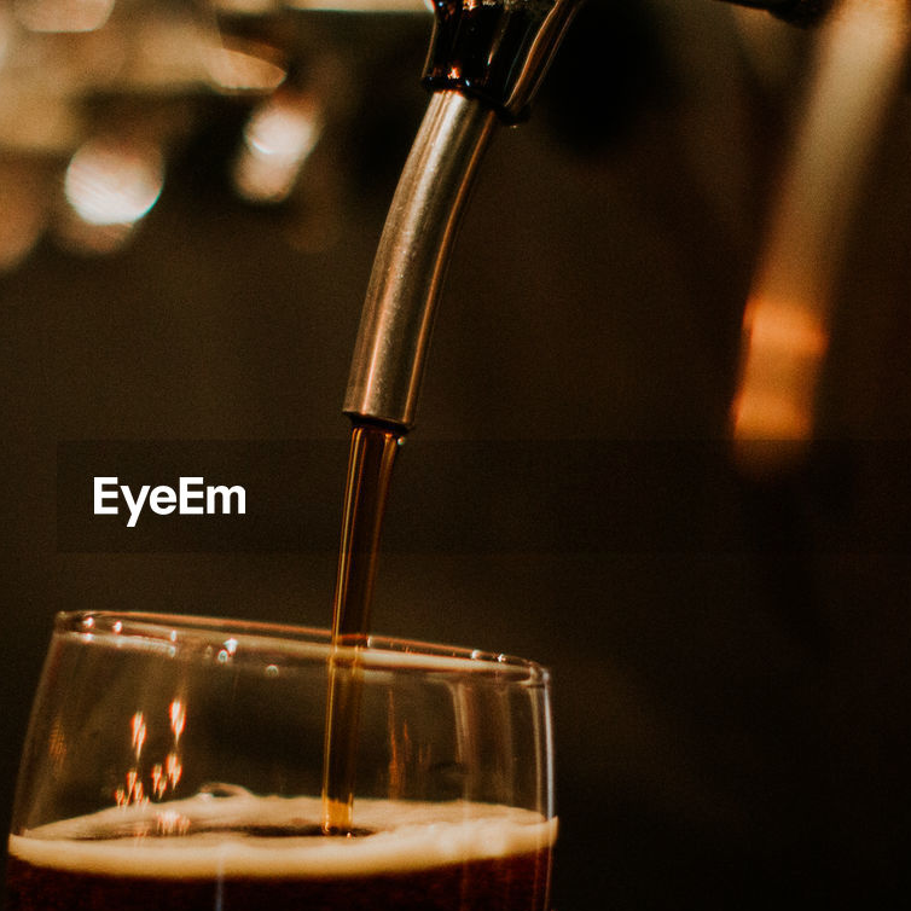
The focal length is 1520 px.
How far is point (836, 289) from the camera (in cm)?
32.5
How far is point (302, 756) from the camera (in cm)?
22.6
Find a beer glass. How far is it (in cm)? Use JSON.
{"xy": [250, 835], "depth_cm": 22.4}
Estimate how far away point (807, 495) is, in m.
0.33
